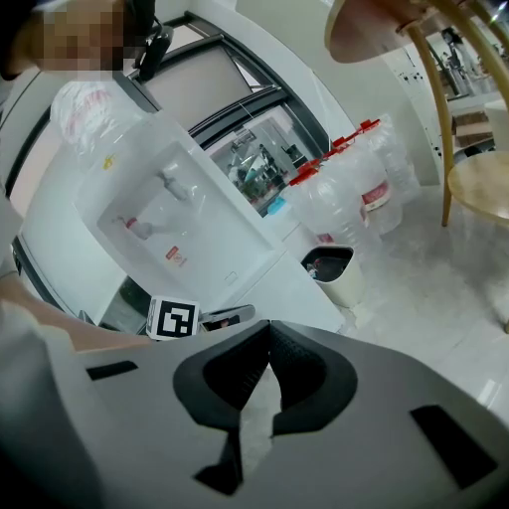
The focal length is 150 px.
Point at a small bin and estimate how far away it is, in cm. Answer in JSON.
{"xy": [336, 270], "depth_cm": 55.3}
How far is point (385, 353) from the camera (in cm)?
5.1
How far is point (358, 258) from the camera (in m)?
0.62
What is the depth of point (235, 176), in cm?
108.0
